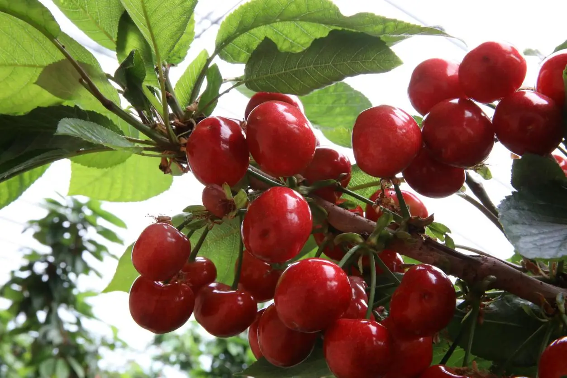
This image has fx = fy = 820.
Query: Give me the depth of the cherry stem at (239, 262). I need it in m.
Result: The camera is 0.295 m from the cherry stem at (239, 262).
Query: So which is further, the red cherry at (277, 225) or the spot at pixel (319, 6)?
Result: The spot at pixel (319, 6) is further away.
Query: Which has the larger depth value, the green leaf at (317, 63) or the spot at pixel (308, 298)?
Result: The green leaf at (317, 63), by depth.
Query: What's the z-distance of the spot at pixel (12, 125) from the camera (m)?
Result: Its depth is about 0.302 m.
